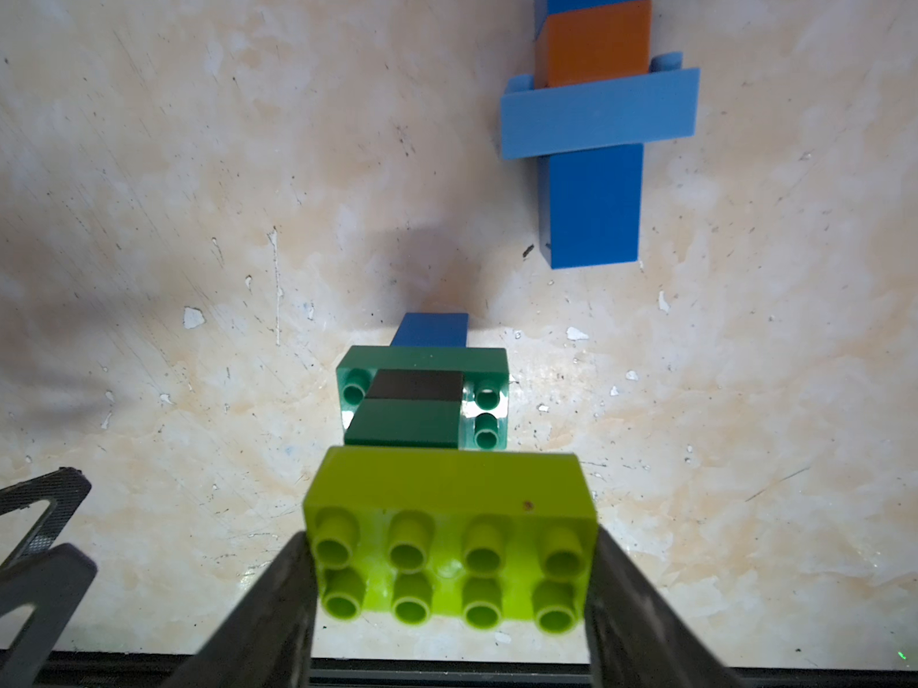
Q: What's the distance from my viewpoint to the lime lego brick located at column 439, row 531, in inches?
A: 3.3 in
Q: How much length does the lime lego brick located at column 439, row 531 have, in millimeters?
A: 63 mm
